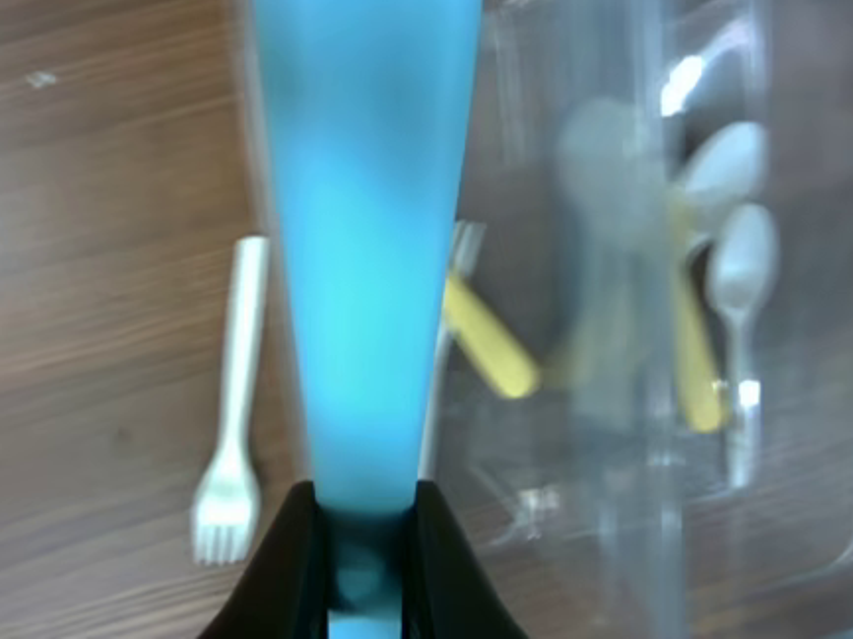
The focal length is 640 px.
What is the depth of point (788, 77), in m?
0.327
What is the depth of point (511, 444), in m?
0.339
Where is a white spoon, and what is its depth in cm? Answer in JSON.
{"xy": [745, 255], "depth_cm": 32.4}
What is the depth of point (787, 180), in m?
0.338
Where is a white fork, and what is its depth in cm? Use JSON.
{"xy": [227, 494], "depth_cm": 31.6}
